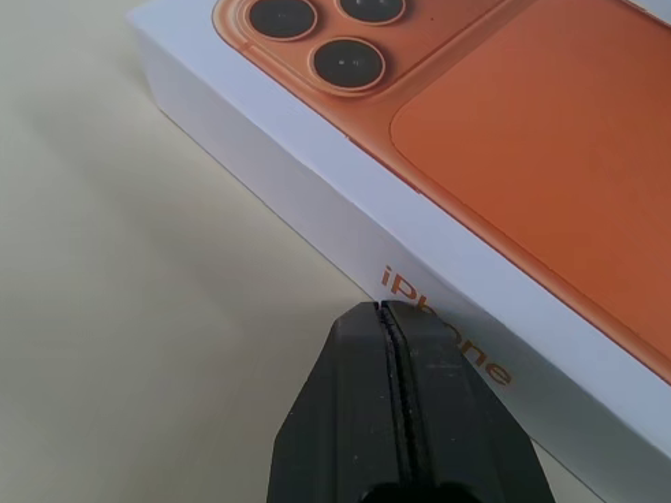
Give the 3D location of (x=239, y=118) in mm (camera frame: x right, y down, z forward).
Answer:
(-18, -25, 102)

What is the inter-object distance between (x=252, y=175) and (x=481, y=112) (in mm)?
47

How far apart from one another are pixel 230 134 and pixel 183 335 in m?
0.04

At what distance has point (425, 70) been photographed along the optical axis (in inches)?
4.18

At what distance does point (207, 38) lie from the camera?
0.11 m

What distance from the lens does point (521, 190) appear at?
95 millimetres

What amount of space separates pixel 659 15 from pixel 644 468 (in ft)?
0.32

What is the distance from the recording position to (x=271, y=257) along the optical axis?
112 millimetres

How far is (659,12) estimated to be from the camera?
0.396ft

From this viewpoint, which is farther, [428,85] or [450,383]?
[428,85]

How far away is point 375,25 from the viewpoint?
0.11m

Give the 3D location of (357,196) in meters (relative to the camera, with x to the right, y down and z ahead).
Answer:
(0.004, -0.009, 0.091)

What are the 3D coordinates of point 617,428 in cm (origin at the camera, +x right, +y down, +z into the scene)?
(4.0, 2.5, 7.6)

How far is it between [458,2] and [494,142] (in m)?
0.04

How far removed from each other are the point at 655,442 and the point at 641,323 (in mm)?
19

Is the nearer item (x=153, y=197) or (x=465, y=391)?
(x=465, y=391)

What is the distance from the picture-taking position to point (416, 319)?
0.09 metres

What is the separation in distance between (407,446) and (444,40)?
0.275ft

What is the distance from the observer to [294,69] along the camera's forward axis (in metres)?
0.10

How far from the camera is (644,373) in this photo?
3.06 inches

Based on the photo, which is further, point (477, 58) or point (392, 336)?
point (477, 58)
